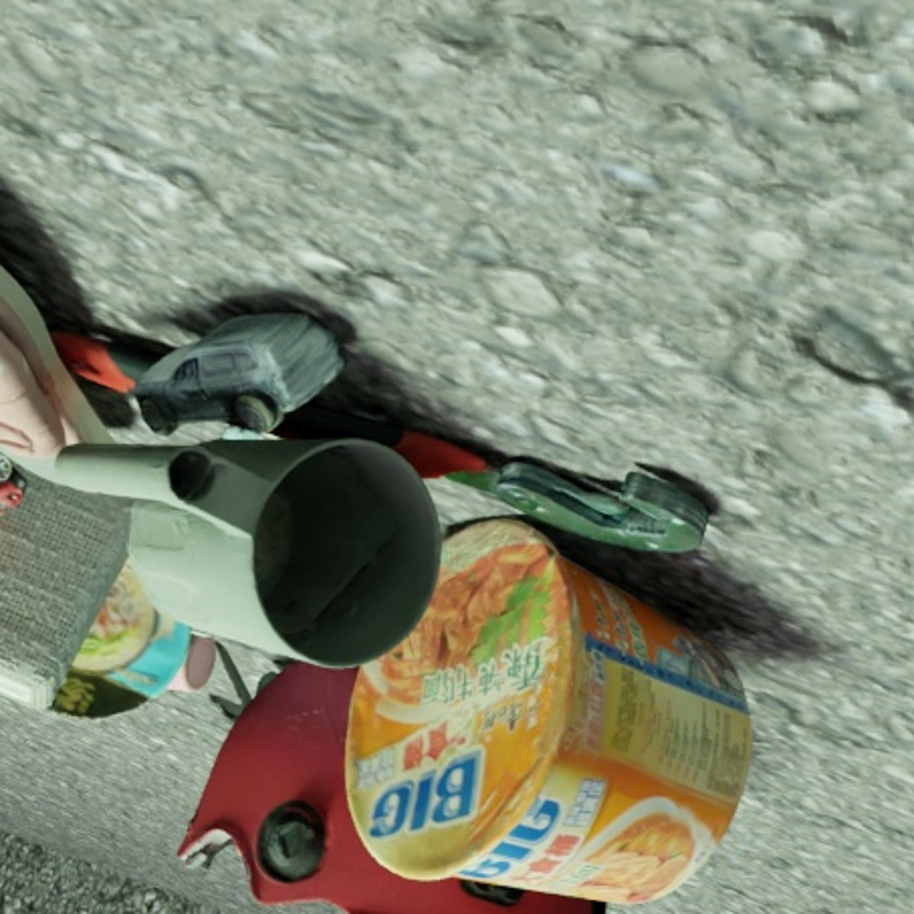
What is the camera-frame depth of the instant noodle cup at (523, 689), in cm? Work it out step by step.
Edges: (347, 719), (749, 719)
Physical size across the line of sight ≈ 16.8 cm
Size in the image = 749 − 347 = 402 px
Focal length ≈ 1850 px
Distance = focal length × physical size / size in the image = 1850 × 16.8 / 402 = 77.3 cm
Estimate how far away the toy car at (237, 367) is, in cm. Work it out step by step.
Edges: (151, 430), (330, 330)
Physical size across the line of sight ≈ 7.4 cm
Size in the image = √((330 − 151)² + (430 − 330)²) = 205 px
Distance = focal length × physical size / size in the image = 1850 × 7.4 / 205 = 66.8 cm
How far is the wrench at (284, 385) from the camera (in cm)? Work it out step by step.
Edges: (55, 335), (707, 497)
Physical size across the line of sight ≈ 26.0 cm
Size in the image = √((707 − 55)² + (497 − 335)²) = 672 px
Distance = focal length × physical size / size in the image = 1850 × 26.0 / 672 = 71.6 cm
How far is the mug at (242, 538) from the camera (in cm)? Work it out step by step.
Edges: (47, 475), (424, 482)
Physical size across the line of sight ≈ 14.3 cm
Size in the image = √((424 − 47)² + (482 − 475)²) = 377 px
Distance = focal length × physical size / size in the image = 1850 × 14.3 / 377 = 70.2 cm
